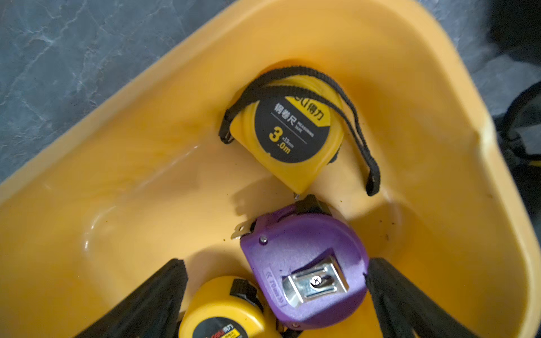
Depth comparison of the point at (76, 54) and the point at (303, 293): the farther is the point at (76, 54).
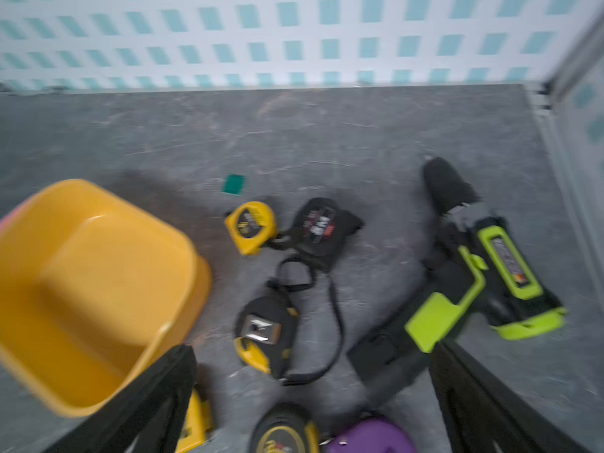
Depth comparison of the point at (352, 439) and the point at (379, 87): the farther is the point at (379, 87).
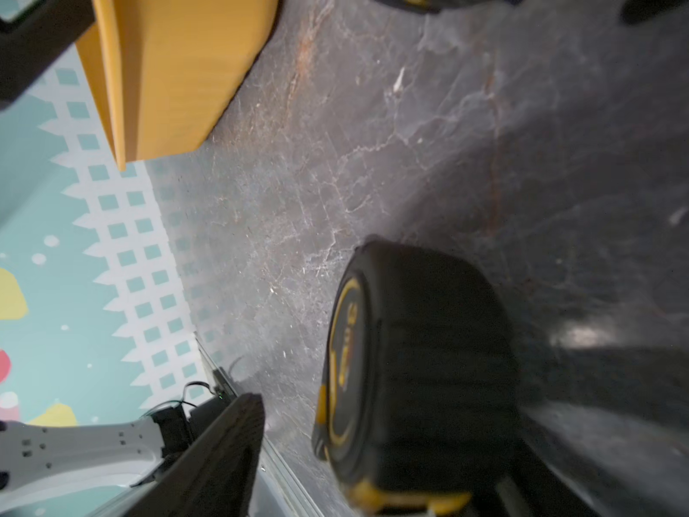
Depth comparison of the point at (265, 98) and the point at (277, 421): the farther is the point at (277, 421).
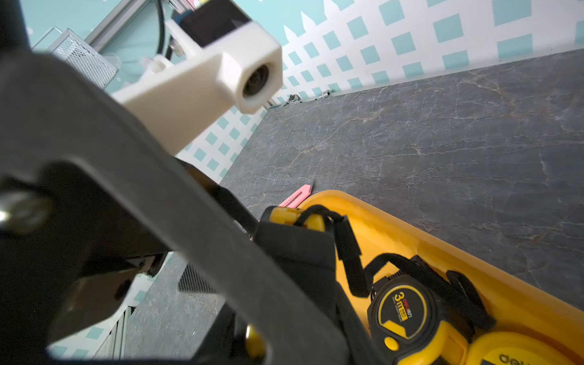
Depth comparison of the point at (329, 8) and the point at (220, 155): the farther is the point at (220, 155).
